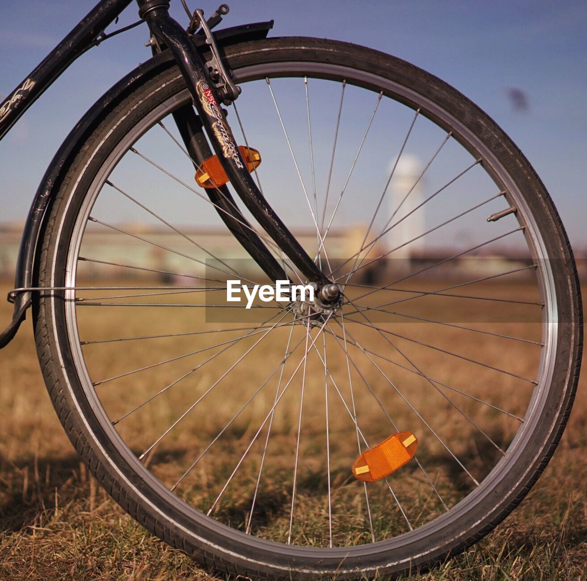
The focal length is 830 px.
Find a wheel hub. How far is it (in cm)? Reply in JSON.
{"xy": [318, 305], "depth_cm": 107.2}
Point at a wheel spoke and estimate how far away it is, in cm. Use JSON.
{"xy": [268, 435], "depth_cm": 111.2}
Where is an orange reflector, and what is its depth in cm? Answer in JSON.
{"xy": [217, 171], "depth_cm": 108.3}
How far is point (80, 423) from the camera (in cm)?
98.7
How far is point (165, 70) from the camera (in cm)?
103.2
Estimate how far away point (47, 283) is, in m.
0.994
